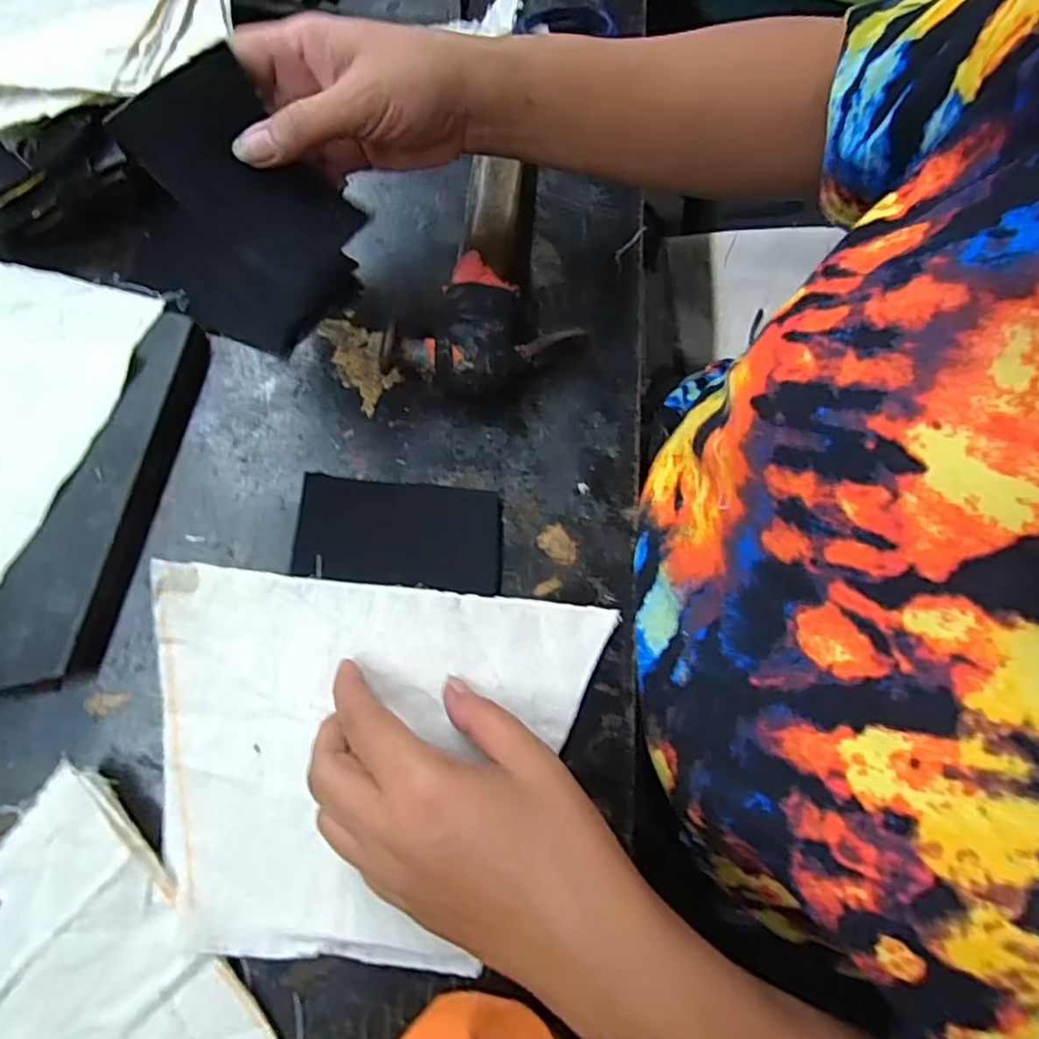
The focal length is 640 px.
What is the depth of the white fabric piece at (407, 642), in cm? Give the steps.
Edge pixels: (152, 616), (620, 619)
Actual size: about 21.9 cm
Size in pixels = sqrt((620 - 152)^2 + (619 - 616)^2) = 468 px
Depth = focal length * actual size / size in pixels = 640 * 21.9 / 468 = 29.9 cm
